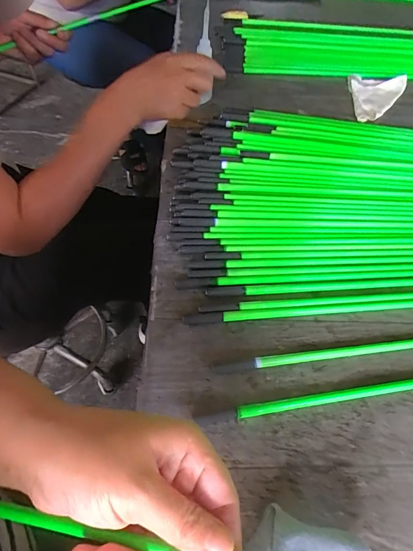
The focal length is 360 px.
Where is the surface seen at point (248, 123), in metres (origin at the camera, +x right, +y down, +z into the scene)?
(0.057, -0.208, 0.492)

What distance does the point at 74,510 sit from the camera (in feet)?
0.54

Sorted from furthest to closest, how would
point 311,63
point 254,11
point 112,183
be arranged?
point 112,183, point 254,11, point 311,63

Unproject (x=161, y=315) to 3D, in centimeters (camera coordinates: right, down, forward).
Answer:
(-4.2, 3.7, 33.6)

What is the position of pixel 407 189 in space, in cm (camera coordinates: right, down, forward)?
(24.9, -10.5, 44.0)

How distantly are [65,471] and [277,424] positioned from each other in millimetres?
176

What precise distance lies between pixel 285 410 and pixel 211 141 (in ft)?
1.09

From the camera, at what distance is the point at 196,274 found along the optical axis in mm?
359

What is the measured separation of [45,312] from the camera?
649 mm

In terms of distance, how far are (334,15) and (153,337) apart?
91.2cm

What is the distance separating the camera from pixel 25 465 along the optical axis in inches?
7.04

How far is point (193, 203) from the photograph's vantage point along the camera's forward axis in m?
0.41

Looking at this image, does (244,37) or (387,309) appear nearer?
(387,309)

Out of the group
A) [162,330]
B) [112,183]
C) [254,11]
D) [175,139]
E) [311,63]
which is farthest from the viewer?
[112,183]

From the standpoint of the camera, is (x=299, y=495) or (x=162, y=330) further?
(x=162, y=330)

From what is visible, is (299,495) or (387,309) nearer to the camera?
(299,495)

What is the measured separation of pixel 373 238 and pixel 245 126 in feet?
0.75

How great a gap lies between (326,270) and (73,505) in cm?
29.8

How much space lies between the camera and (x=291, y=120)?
0.49 metres

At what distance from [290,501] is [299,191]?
0.31 m

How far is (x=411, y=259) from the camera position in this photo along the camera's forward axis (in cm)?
39.0

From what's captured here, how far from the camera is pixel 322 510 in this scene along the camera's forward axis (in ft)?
0.83

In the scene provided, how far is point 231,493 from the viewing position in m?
0.18
